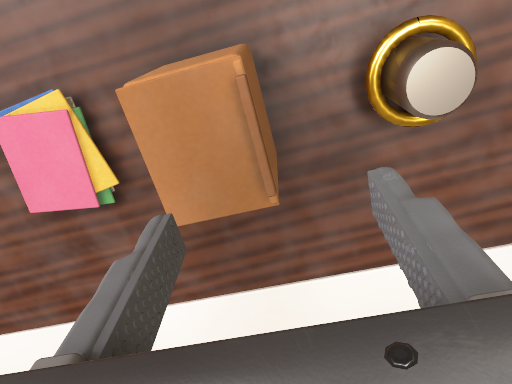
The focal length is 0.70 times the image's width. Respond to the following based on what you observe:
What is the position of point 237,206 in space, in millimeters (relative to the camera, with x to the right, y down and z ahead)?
(-16, 13, 315)

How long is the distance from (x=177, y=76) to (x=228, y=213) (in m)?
0.120

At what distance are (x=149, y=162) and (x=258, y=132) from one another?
95 millimetres

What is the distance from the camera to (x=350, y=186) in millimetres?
439

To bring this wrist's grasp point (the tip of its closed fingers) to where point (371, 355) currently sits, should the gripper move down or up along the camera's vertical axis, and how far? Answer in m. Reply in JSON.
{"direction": "down", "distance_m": 0.016}

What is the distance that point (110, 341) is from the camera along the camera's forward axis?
94 millimetres

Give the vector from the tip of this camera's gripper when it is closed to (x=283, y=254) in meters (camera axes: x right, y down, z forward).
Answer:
(0.030, 0.075, 0.333)

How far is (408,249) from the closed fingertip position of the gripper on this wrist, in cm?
6.3

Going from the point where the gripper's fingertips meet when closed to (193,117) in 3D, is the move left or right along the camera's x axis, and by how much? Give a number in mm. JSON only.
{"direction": "left", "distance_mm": 55}

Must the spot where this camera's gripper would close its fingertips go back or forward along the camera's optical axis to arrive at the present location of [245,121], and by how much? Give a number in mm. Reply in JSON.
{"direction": "forward", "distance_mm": 130}

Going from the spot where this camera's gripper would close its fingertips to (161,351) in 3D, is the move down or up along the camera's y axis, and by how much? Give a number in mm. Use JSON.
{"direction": "down", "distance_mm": 21}

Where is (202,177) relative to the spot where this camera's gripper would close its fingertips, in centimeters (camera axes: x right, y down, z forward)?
(-5.1, -2.1, 15.2)

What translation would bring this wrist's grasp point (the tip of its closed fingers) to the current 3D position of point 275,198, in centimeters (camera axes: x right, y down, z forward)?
(1.0, -0.3, 15.6)

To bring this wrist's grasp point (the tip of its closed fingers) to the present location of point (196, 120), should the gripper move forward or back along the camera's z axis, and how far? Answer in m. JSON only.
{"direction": "forward", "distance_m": 0.131}

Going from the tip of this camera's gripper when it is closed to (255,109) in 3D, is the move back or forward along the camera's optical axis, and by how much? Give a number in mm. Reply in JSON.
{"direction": "forward", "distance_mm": 127}

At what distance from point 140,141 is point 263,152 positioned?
0.100 meters

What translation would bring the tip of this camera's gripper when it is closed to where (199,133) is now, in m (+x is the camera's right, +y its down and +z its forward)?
(-0.051, -0.055, 0.135)

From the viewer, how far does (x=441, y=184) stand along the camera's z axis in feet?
1.422

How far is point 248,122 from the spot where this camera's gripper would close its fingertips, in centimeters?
13.7

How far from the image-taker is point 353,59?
37.6cm
